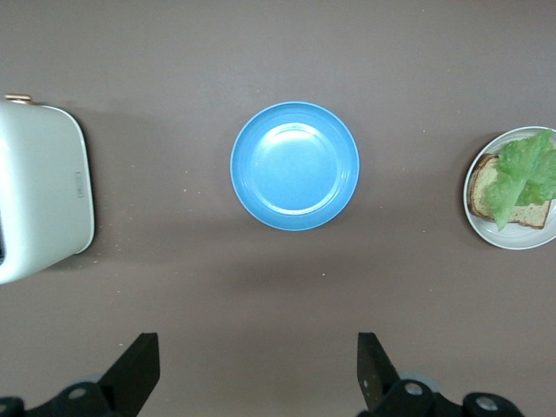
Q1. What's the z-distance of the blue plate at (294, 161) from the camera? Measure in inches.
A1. ~21.1 in

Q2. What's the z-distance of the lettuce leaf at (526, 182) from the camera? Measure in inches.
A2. ~19.7 in

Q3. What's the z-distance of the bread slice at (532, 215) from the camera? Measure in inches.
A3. ~21.5 in

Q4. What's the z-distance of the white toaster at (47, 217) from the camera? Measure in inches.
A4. ~16.9 in

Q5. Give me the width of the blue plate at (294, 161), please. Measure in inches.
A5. ~7.8 in

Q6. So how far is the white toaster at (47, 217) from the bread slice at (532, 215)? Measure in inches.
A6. ~28.4 in

